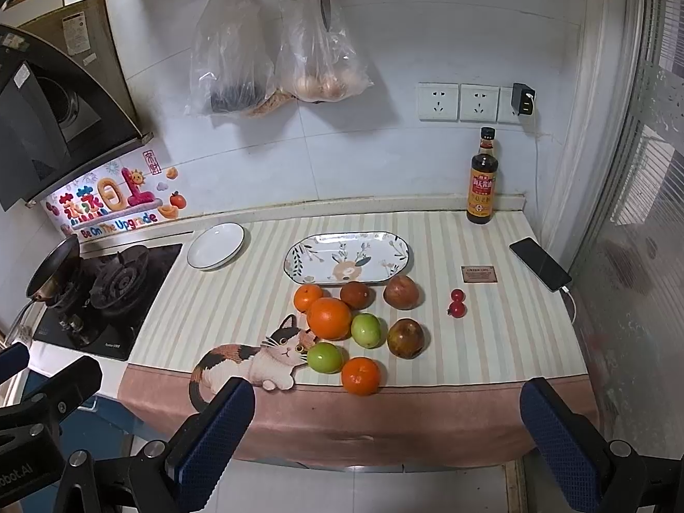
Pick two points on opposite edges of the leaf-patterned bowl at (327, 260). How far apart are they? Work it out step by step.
Physical size ≈ 27.6 cm
Edges: (284, 261), (408, 256)
Apparent size = sqrt((408 - 284)^2 + (261 - 256)^2) = 124 px
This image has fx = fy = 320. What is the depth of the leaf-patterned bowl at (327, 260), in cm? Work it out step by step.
Depth = focal length * physical size / apparent size = 320 * 27.6 / 124 = 71.2 cm
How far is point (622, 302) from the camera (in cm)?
52.7
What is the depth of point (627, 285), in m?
0.510
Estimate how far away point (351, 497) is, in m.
1.007
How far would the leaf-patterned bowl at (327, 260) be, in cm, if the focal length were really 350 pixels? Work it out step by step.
Depth = focal length * physical size / apparent size = 350 * 27.6 / 124 = 77.9 cm
